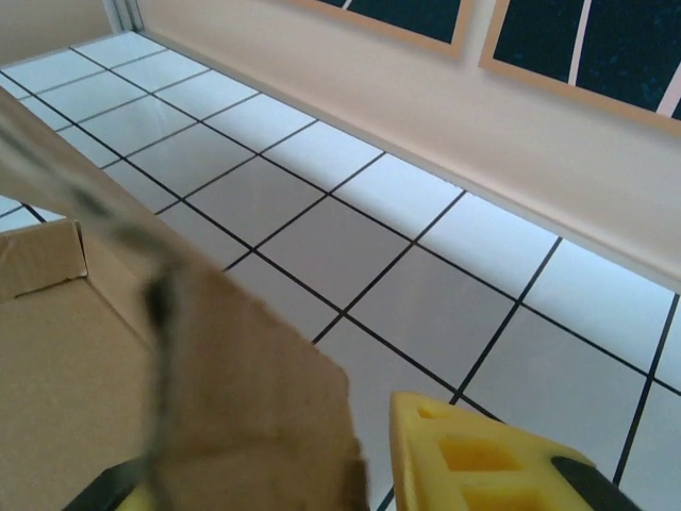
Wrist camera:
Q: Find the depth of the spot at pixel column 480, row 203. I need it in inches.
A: 16.3 in, roughly.
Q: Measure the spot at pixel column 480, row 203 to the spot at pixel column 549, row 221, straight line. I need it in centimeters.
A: About 6.7 cm apart.
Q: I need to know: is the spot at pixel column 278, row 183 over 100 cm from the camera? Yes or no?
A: no
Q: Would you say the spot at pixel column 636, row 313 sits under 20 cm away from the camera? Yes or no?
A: no
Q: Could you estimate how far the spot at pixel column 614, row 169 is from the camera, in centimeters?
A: The camera is 36.2 cm from the spot at pixel column 614, row 169.
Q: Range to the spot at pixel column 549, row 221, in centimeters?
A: Roughly 40.3 cm.
